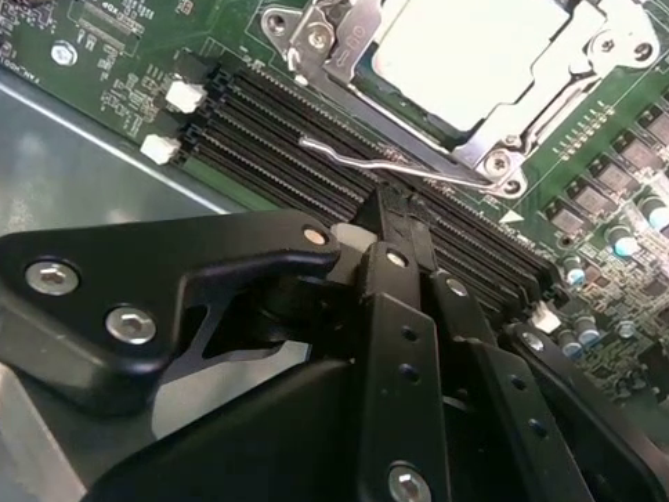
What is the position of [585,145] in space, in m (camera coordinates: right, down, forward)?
(0.082, -0.035, 0.177)

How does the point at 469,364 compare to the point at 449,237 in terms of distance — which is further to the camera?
the point at 449,237

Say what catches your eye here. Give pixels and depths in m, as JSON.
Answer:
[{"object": "cpu", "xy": [467, 33], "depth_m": 0.153}, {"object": "lever", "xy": [398, 168], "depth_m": 0.185}]

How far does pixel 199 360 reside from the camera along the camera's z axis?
96 millimetres

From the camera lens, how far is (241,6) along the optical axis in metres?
0.163

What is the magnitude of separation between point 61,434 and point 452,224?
0.510 ft

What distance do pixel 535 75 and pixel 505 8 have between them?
22mm

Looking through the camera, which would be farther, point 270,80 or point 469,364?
point 270,80

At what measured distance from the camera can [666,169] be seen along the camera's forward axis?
178 millimetres

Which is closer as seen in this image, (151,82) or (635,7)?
(635,7)

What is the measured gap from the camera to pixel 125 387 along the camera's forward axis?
0.068m

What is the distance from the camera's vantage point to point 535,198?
0.621 feet

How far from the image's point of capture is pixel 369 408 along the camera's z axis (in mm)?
71

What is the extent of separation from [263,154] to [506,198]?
8.6cm

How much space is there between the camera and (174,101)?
162 millimetres

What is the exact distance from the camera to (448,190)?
19.1 cm

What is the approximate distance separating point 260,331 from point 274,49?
0.325 feet

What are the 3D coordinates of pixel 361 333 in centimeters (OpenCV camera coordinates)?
(0.5, 1.4, 9.1)
